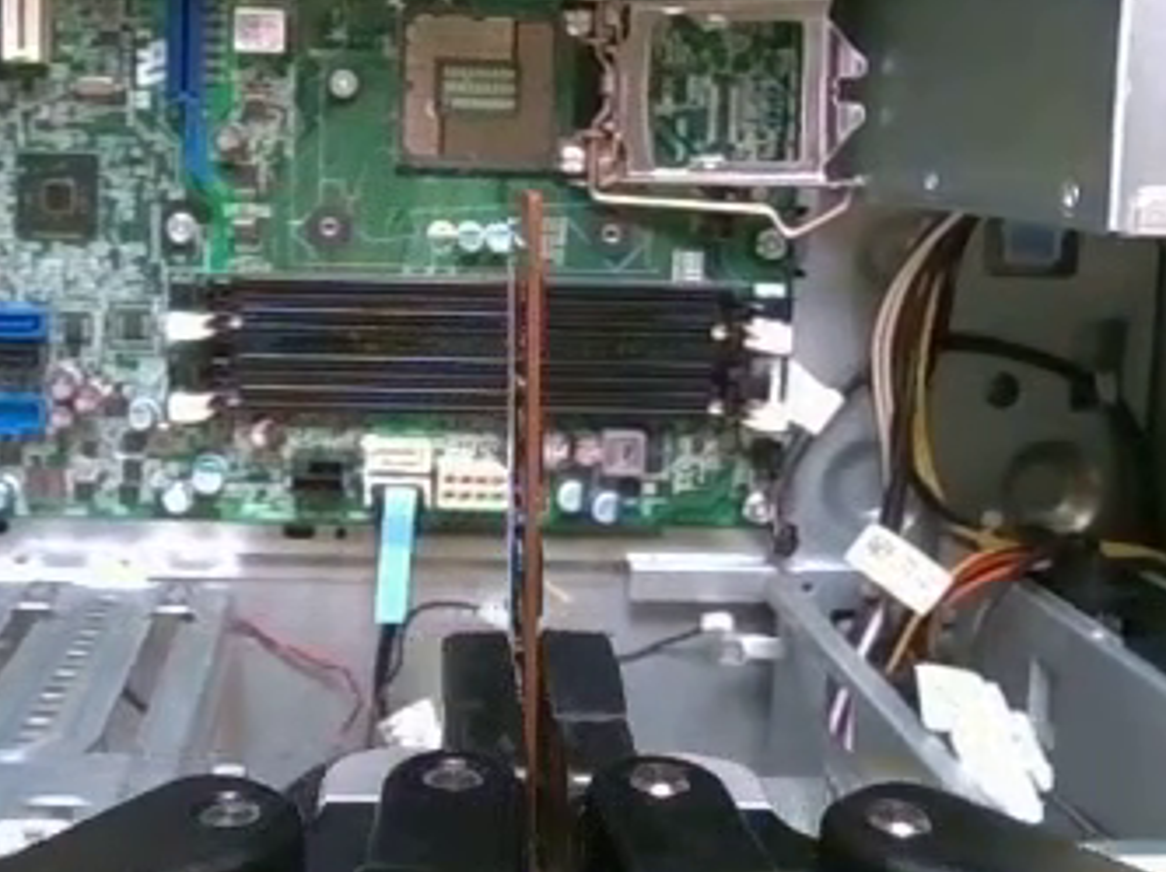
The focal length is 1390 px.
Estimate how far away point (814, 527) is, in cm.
38.7
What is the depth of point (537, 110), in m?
0.36
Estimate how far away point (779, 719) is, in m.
0.38
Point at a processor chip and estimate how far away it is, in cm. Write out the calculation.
Position in the image: (474, 71)
Edges: (477, 15), (477, 166)
Size in pixels = 166 - 15 = 151 px
Physical size ≈ 3.9 cm
Distance = focal length · physical size / size in pixels = 1390 · 3.9 / 151 = 35.9 cm
